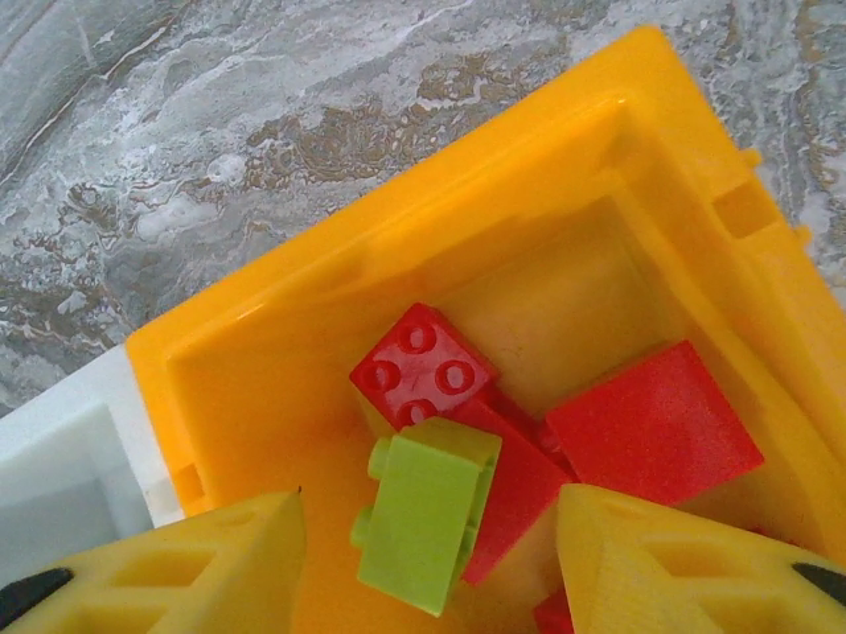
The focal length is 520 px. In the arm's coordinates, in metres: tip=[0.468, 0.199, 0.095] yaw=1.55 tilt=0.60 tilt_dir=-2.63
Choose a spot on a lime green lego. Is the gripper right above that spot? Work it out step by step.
Lime green lego: at (423, 528)
Spot straight below the gripper: (445, 499)
Offset right in the picture ≈ -0.005 m
Offset up in the picture ≈ -0.006 m
Picture right, in the arm's axes = (cos(yaw), sin(yaw)) = (cos(1.55), sin(1.55)) = (0.021, 1.000)
Picture up, in the arm's axes = (-sin(yaw), cos(yaw)) = (-1.000, 0.021)
Move = offset right · picture right + offset up · picture up = -0.005 · (0.021, 1.000) + (-0.006) · (-1.000, 0.021) = (0.006, -0.005) m
Goal = tip + move = (0.468, 0.199) + (0.006, -0.005) = (0.474, 0.194) m
Length of the move = √(0.006² + (-0.005)²) = 0.008 m
Lined up (within 0.02 m)? 0.008 < 0.02, so yes
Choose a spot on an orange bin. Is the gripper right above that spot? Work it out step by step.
Orange bin: at (397, 238)
Spot straight below the gripper: (445, 499)
Offset right in the picture ≈ -0.005 m
Offset up in the picture ≈ 0.051 m
Picture right, in the arm's axes = (cos(yaw), sin(yaw)) = (cos(1.55), sin(1.55)) = (0.021, 1.000)
Picture up, in the arm's axes = (-sin(yaw), cos(yaw)) = (-1.000, 0.021)
Move = offset right · picture right + offset up · picture up = -0.005 · (0.021, 1.000) + 0.051 · (-1.000, 0.021) = (-0.051, -0.004) m
Goal = tip + move = (0.468, 0.199) + (-0.051, -0.004) = (0.417, 0.195) m
Length of the move = √((-0.051)² + (-0.004)²) = 0.051 m
Lined up (within 0.02 m)? 0.051 ≥ 0.02, so no
